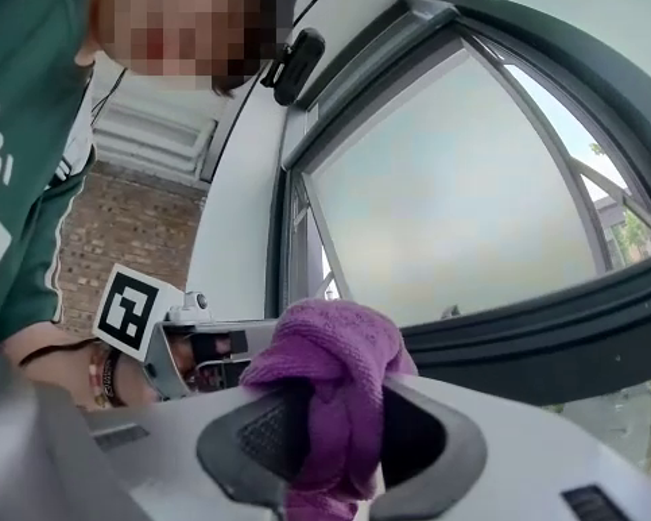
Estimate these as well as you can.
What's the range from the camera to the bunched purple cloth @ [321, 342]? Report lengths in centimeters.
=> Estimated at 8.3 centimeters.
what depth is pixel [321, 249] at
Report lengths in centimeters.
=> I'd estimate 80.3 centimeters.
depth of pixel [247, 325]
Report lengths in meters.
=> It's 0.182 meters away.
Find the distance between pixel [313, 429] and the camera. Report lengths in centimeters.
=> 8.0 centimeters, roughly.
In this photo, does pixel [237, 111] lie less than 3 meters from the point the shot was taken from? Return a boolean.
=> true
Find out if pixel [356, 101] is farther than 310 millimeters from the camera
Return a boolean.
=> true
